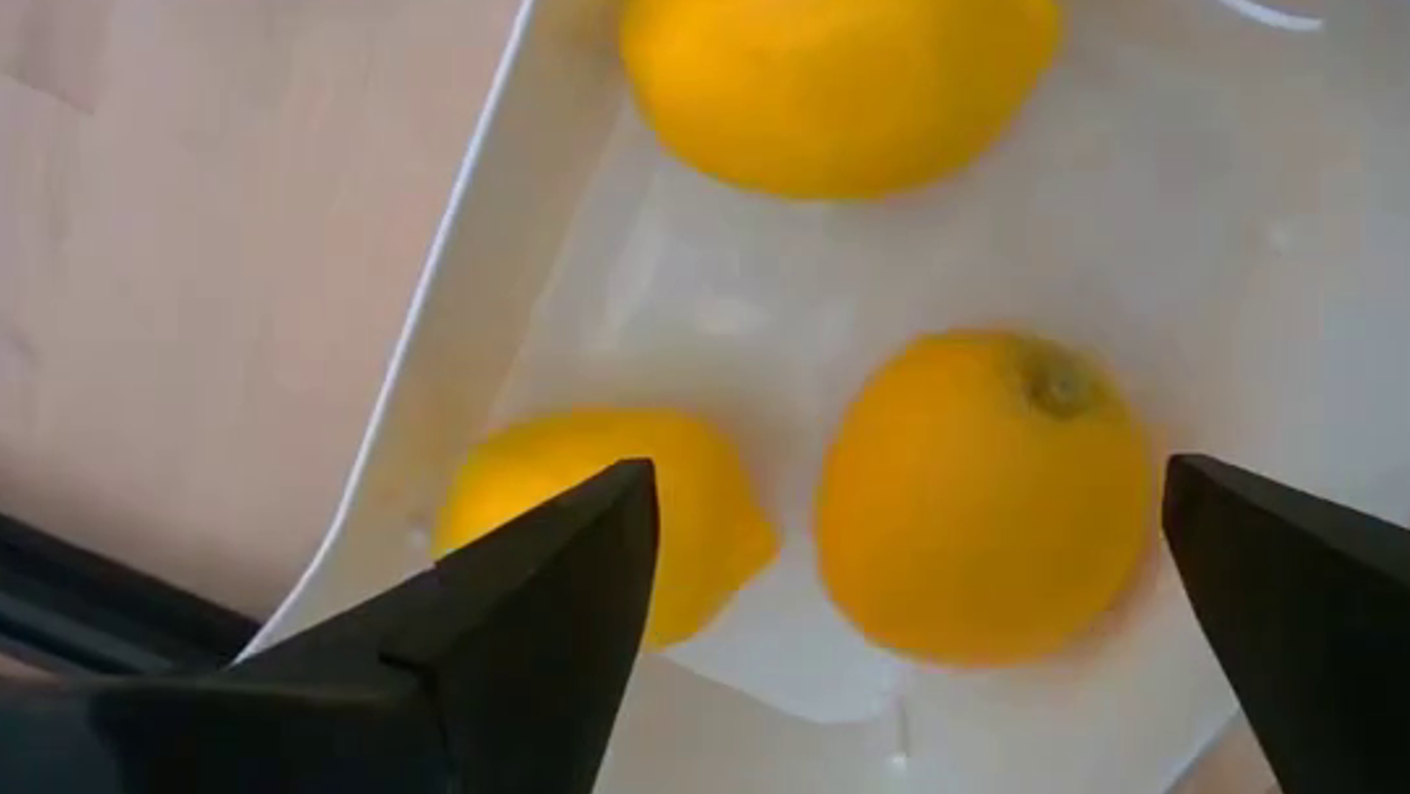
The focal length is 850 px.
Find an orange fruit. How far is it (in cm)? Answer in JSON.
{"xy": [988, 471], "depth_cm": 14.9}
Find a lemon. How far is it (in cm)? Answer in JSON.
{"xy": [547, 453], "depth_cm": 15.1}
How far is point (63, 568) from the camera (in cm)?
20.9
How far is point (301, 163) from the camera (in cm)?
18.0
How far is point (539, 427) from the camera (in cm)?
15.9
